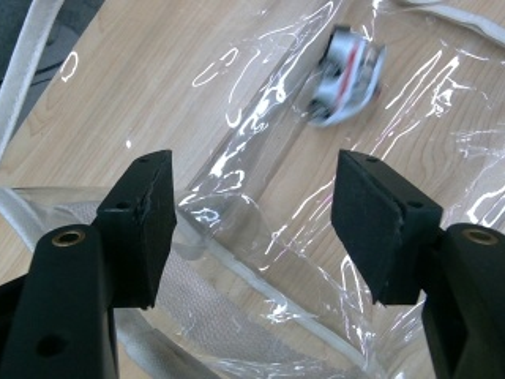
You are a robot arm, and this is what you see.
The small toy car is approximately 43 mm in width.
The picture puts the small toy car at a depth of 240 mm.
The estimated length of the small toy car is 62 mm.
